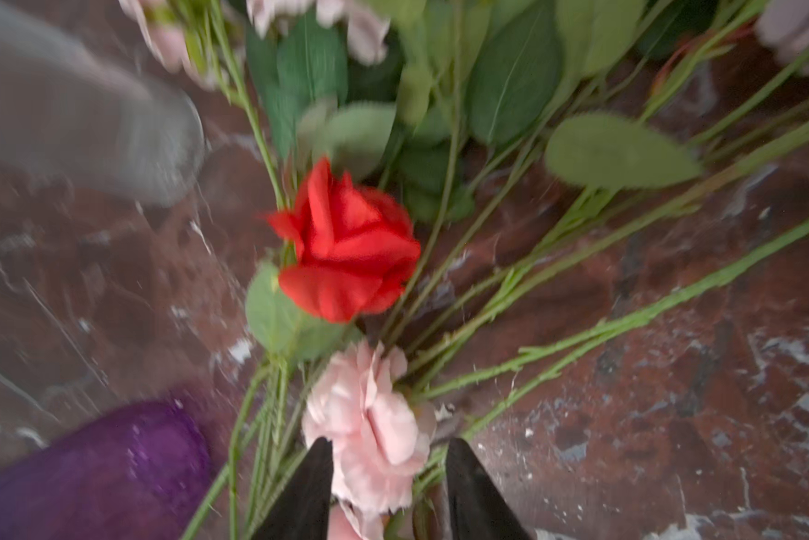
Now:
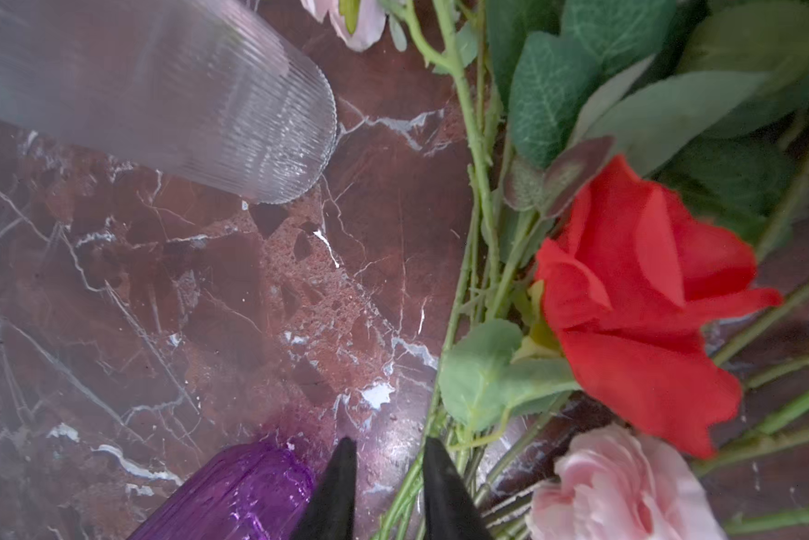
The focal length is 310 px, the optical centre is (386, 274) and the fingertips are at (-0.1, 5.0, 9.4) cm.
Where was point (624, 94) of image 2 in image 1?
[325, 120]
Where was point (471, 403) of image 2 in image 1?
[270, 330]
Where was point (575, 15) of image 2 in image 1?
[284, 68]
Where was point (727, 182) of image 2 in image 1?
[423, 174]
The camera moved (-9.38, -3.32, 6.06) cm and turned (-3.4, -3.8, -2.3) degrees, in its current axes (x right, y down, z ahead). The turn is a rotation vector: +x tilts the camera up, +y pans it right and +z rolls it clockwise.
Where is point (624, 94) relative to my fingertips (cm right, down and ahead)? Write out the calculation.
Match in image 1: (325, 120)
Lens distortion: small
With the camera's turn undone = (325, 120) rotated by (3.4, 3.8, 2.3) degrees = (351, 96)
Disparity in x = 351 - 624 = -273 px
Pixels from centre = 351 - 386 = -35 px
Depth = (focal length × move right - pixels from centre × move ahead) / disparity = (310 × (-9.38) - (-35) × 6.06) / (-273) = (-2907.8 - (-212.1)) / (-273) = -2695.7 / (-273) = 9.9 cm
Right of the camera ≈ 7.6 cm
Down from the camera ≈ -5.4 cm
Offset = (right, down, depth) - fingertips = (7.6, -5.4, 9.9) - (-0.1, 5.0, 9.4) = (7.7, -10.4, 0.5) cm
Is that point where the fingertips would close? no
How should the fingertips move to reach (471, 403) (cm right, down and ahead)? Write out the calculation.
Match in image 1: (270, 330)
Lens distortion: small
With the camera's turn undone = (270, 330) rotated by (3.4, 3.8, 2.3) degrees = (292, 306)
Disparity in x = 292 - 471 = -179 px
Pixels from centre = 292 - 386 = -94 px
Depth = (focal length × move right - pixels from centre × move ahead) / disparity = (310 × (-9.38) - (-94) × 6.06) / (-179) = (-2907.8 - (-569.64)) / (-179) = -2338.16 / (-179) = 13.1 cm
Right of the camera ≈ 3.6 cm
Down from the camera ≈ 5.1 cm
Offset = (right, down, depth) - fingertips = (3.6, 5.1, 13.1) - (-0.1, 5.0, 9.4) = (3.7, 0.1, 3.7) cm
Is that point where the fingertips would close? no
